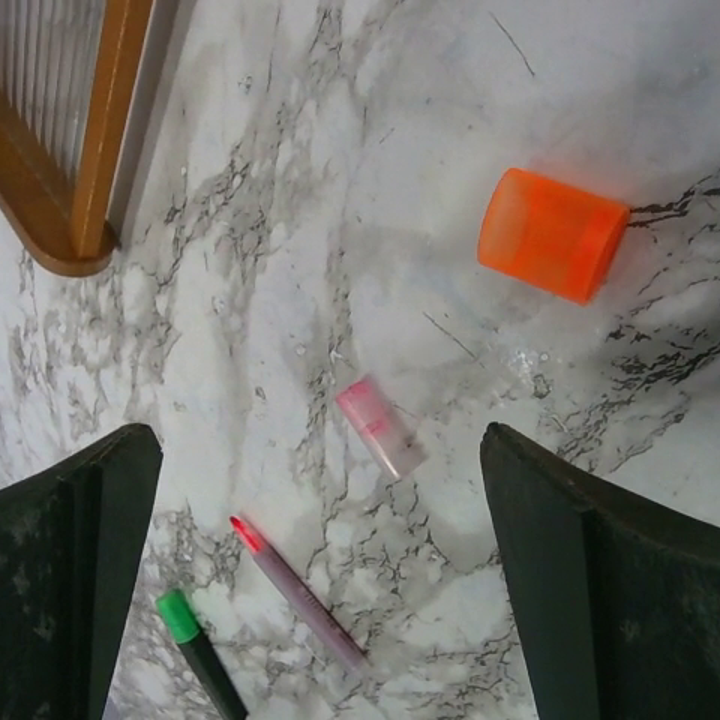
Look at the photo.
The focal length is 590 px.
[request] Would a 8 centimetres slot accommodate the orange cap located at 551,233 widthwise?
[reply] yep
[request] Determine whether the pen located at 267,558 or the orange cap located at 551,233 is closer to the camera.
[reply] the orange cap
